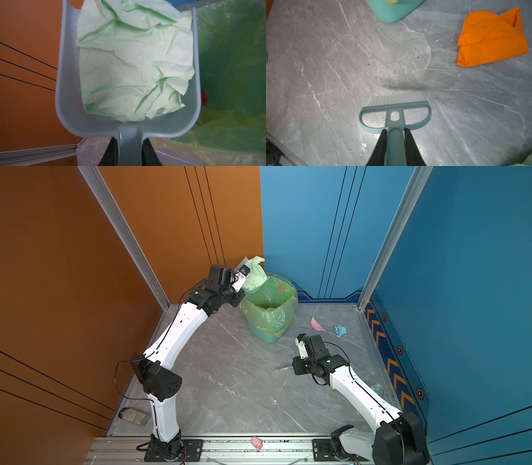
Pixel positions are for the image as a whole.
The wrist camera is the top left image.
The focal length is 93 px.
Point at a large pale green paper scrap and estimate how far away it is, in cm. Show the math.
Position in the image: (129, 65)
Endpoints: (79, 61), (192, 61)
Span in the image = 192 - 79 = 113 px
Real span ≈ 10.8 cm
Depth = focal length * real span / span in the image = 93 * 10.8 / 113 = 8.9 cm
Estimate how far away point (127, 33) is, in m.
0.087
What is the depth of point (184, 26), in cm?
9.2
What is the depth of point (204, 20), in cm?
17.5
